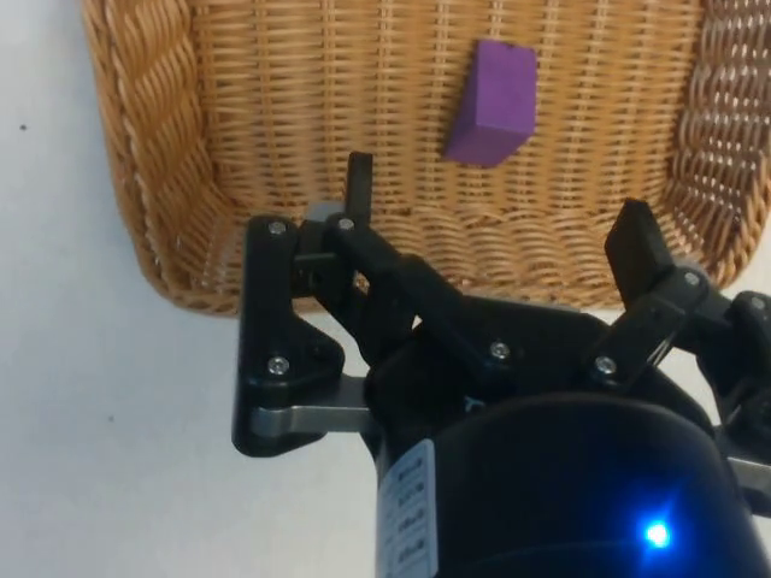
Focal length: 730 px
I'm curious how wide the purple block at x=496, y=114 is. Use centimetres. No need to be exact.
3

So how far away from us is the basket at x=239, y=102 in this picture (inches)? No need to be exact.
13

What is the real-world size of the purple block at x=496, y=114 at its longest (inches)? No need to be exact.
2

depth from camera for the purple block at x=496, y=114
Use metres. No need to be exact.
0.32

